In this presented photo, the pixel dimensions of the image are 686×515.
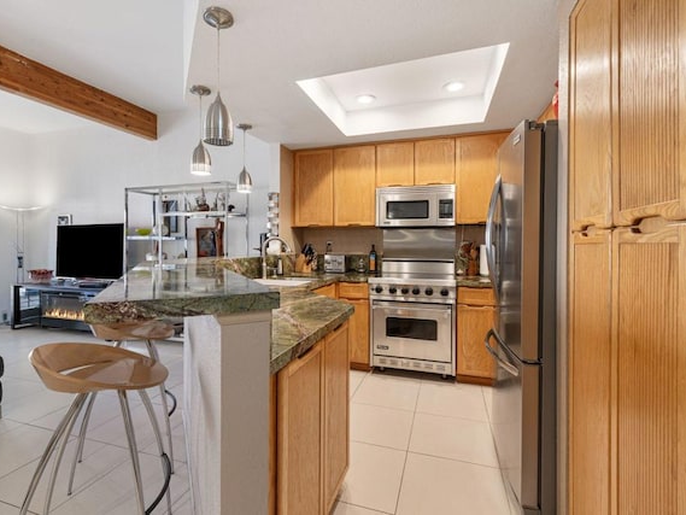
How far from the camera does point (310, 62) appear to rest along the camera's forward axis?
2044 millimetres

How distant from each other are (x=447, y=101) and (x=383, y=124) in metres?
0.62

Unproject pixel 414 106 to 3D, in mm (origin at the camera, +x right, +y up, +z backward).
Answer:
(686, 1460, -3318)

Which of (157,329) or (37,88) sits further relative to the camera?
(37,88)

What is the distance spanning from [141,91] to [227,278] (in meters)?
3.96

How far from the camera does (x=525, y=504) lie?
60.2 inches

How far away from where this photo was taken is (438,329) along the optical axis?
310cm

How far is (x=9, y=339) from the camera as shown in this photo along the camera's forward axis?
4.37 meters

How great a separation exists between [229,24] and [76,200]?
204 inches

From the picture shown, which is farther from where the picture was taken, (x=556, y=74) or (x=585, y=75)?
(x=556, y=74)

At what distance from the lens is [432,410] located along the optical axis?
2.60 metres

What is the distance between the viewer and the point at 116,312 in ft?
2.38

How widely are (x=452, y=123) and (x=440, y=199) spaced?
0.71 metres

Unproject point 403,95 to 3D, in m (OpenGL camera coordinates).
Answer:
(0.56, 1.50, -3.18)

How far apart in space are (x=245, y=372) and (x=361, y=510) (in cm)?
122

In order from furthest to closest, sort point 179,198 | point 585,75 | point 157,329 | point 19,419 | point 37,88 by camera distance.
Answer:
point 179,198
point 37,88
point 19,419
point 157,329
point 585,75

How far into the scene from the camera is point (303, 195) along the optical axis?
393 centimetres

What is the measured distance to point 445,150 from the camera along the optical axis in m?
3.46

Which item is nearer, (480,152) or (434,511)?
(434,511)

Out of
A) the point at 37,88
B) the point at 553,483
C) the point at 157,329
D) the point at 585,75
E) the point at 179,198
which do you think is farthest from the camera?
the point at 179,198

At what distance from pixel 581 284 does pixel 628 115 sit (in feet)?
1.91

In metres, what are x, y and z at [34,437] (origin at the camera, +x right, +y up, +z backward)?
(-1.98, -1.15, -2.14)

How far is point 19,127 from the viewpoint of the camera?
5.22 metres
